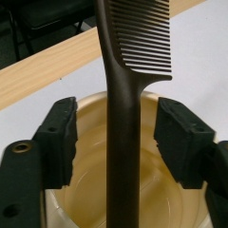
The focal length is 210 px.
In this image, the depth of the cup seen at (91, 189) is roughly 7.0 inches.
The picture puts the spot at (53, 92) at a depth of 10.0 inches.
The camera depth at the spot at (22, 70) is 12.2 inches.
Measured from the camera, the spot at (18, 167) is 2.4 inches away.
The camera is separated from the spot at (116, 30) by 4.0 inches.
A string stretched from the cup seen at (91, 189) to the spot at (220, 66) would measure 9.6 inches.
Of the spot at (171, 15) and the spot at (165, 201), the camera is closer to the spot at (165, 201).
